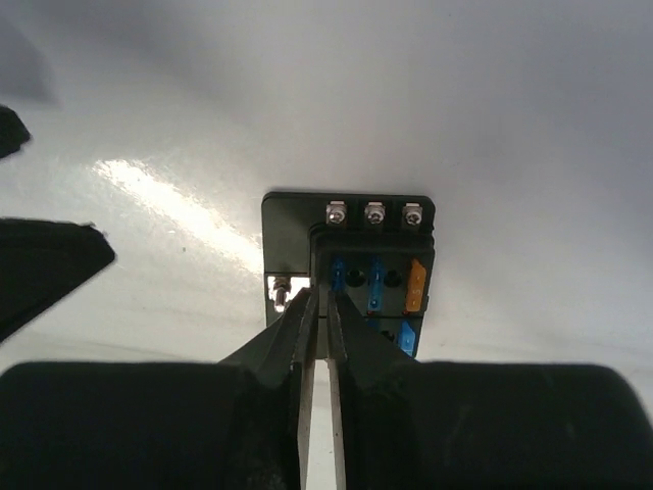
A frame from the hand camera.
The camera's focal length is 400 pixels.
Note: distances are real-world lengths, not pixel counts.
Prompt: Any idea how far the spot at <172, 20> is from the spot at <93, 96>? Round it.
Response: 4 centimetres

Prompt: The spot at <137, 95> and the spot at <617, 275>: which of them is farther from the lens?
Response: the spot at <617, 275>

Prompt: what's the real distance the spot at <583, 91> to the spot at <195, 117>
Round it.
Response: 15 centimetres

